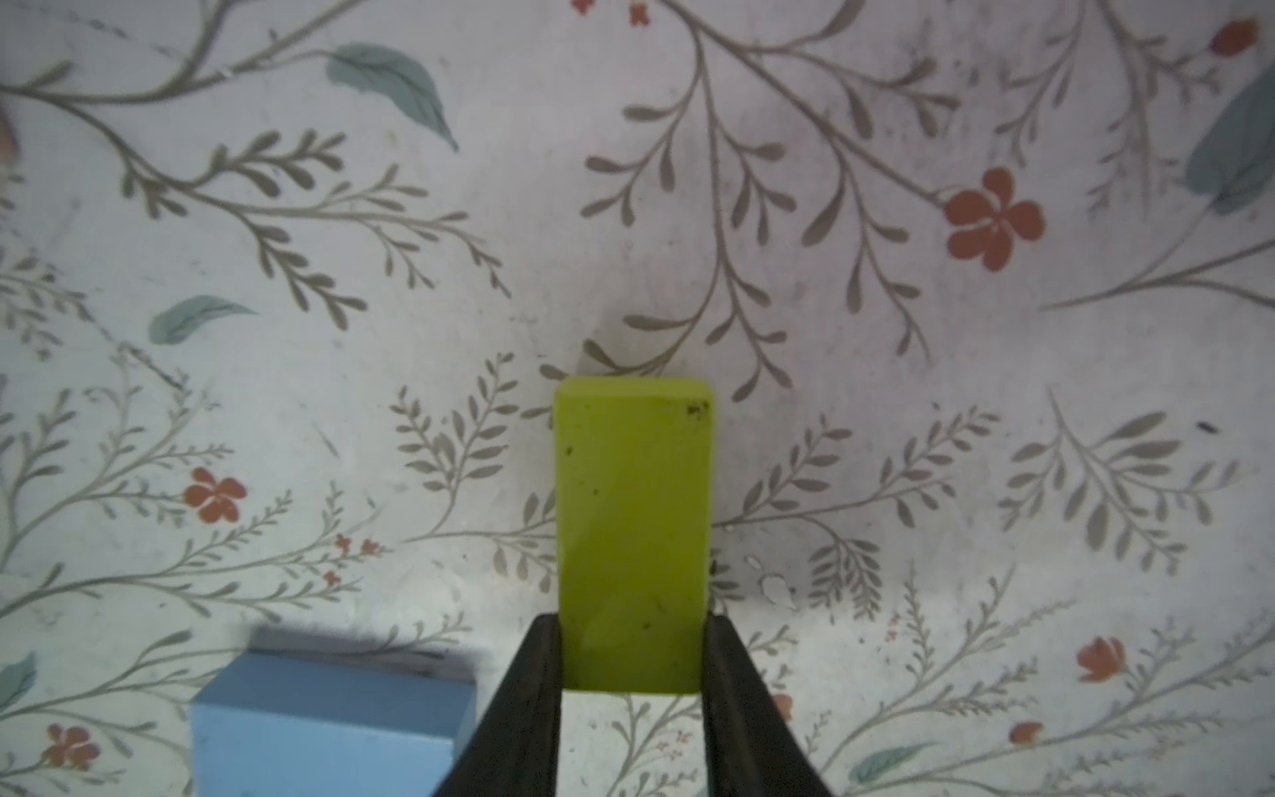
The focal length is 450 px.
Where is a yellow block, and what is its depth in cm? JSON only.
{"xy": [631, 427], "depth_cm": 8.1}
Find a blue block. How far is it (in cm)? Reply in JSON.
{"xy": [303, 728], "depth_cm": 10.1}
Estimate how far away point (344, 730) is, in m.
0.101
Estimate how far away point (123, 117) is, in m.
0.089
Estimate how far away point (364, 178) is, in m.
0.090
